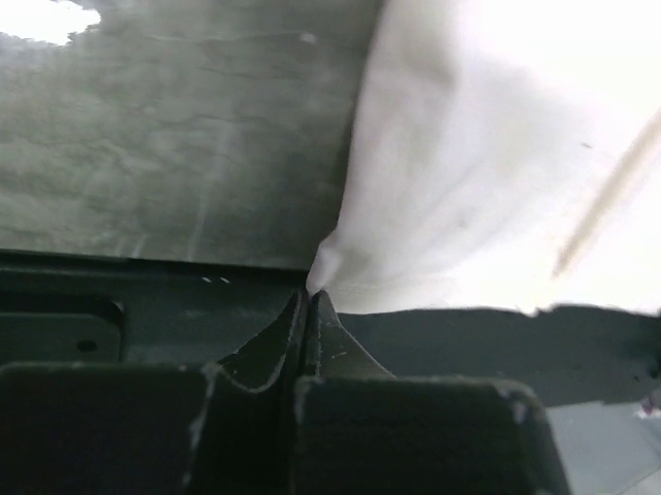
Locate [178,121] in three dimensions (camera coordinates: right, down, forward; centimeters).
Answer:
(-4.2, -3.6, 11.3)

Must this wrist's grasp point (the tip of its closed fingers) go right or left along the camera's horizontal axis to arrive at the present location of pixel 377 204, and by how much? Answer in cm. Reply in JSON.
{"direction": "right", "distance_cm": 2.3}

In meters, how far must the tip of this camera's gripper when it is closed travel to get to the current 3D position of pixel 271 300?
0.024

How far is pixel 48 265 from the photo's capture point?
0.128 meters

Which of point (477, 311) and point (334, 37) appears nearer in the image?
point (334, 37)

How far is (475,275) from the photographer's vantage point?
0.599 feet

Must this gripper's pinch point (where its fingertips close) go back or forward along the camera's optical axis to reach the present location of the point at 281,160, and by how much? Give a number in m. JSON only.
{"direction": "back", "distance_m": 0.020}

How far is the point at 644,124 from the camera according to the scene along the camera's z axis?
0.159 m

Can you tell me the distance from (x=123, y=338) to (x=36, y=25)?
4.20 inches

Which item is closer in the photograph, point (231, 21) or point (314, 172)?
point (231, 21)

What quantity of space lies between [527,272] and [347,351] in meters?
0.140

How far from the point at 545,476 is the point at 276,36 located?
111mm

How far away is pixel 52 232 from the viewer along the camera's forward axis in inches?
4.80

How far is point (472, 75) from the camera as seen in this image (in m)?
0.123

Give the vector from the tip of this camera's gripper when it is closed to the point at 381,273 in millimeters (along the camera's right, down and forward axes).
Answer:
(27, -8, 10)

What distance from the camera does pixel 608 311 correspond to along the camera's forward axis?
0.256 metres

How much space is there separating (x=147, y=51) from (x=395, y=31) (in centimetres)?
6.6

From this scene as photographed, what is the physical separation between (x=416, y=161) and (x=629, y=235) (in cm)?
14.0

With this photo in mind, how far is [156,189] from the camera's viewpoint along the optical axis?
12.3 cm

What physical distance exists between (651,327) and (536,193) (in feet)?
0.700

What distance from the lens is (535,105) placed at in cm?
13.8

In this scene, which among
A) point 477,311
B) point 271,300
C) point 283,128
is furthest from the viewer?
point 477,311

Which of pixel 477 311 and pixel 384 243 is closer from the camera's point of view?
pixel 384 243

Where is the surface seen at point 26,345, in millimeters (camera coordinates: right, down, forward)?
(-103, 33, 137)

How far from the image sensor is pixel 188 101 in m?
0.111

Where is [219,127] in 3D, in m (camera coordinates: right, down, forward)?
(-0.032, -0.036, 0.118)

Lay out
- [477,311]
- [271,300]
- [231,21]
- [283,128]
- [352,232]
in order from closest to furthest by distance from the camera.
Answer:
[231,21], [283,128], [352,232], [271,300], [477,311]
